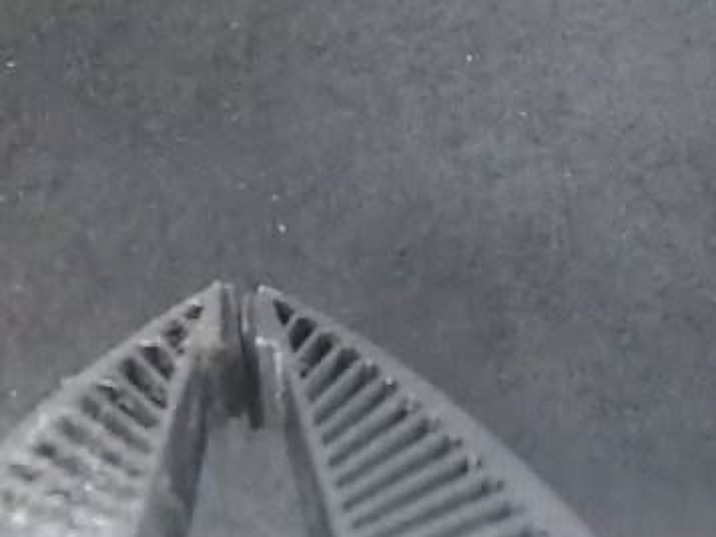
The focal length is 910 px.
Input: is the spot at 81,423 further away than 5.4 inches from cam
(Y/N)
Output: N
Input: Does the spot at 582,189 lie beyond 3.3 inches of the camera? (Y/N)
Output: Y
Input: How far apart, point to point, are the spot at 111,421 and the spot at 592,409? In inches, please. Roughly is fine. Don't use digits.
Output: Four inches
